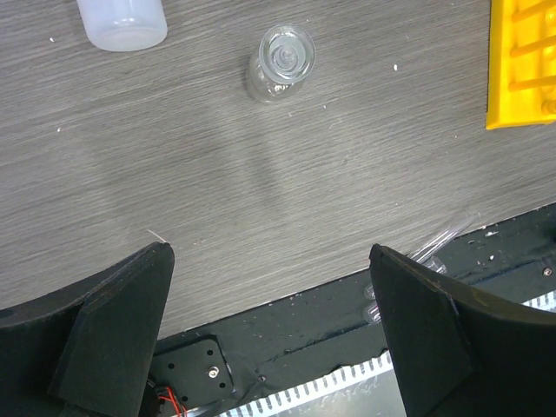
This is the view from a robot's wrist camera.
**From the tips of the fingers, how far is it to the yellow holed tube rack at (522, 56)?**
13.8 in

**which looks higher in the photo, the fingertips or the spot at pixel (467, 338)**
the fingertips

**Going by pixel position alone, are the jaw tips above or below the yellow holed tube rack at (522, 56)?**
below

